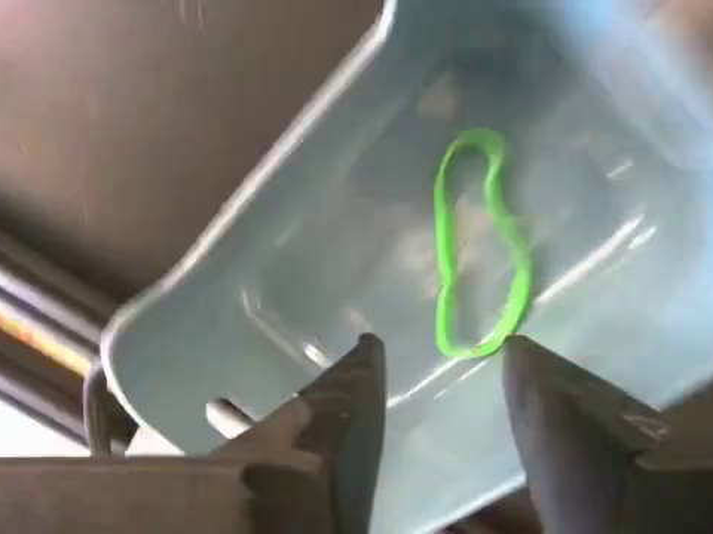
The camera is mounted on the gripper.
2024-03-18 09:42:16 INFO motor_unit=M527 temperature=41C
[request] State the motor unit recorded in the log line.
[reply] The motor unit recorded in the log line is M527.
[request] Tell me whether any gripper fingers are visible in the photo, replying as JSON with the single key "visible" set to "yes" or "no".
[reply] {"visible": "yes"}
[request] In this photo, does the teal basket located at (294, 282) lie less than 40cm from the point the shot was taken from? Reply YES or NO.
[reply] YES
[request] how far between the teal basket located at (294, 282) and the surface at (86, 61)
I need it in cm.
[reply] 10.0
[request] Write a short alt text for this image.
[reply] Gripper above green band in container
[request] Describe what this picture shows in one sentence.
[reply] A dark two-fingered gripper is held over a bluish-grey plastic container with a bright green loop, like a rubber band, lying in it.
